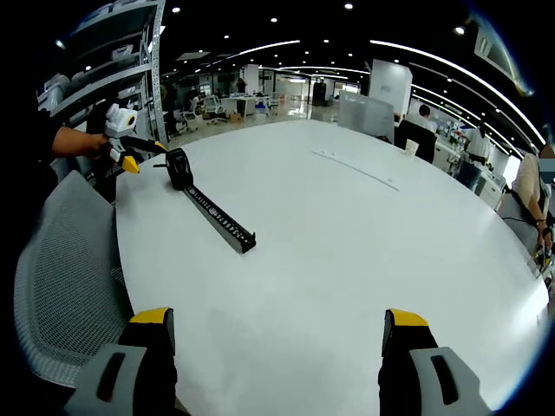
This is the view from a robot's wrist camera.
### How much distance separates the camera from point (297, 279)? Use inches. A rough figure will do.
8 inches from the camera.

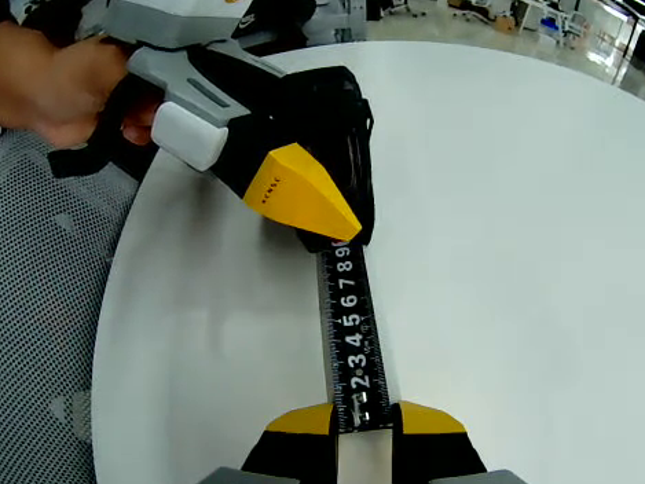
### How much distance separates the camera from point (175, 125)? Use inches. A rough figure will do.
4 inches from the camera.

